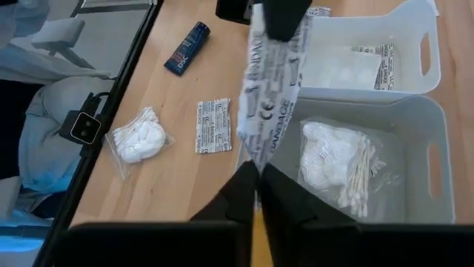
Distance between the loose sachet at <213, 126> and the white tray at <429, 44> please
292 mm
How far does the camera sit from the bandage sachet at <268, 89>?
99 mm
Judging from the image, how far is the black tube at <187, 48> from the bandage sachet at <268, 89>?
374 mm
What is the distance between the grey tray at <415, 119> and the desk at <185, 179>, measured point to point?
295 mm
